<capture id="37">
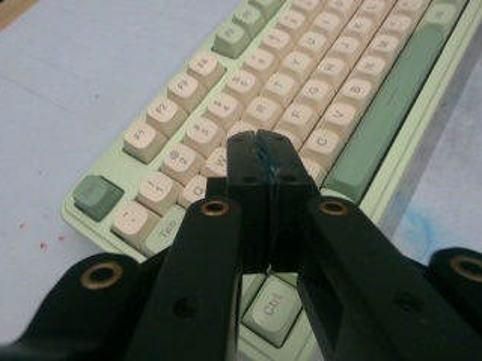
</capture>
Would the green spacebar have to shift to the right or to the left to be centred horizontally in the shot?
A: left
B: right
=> A
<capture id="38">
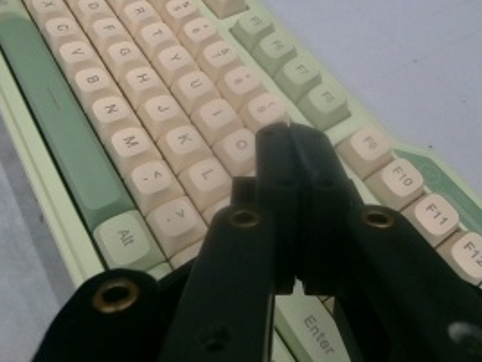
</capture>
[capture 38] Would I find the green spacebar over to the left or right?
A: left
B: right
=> A
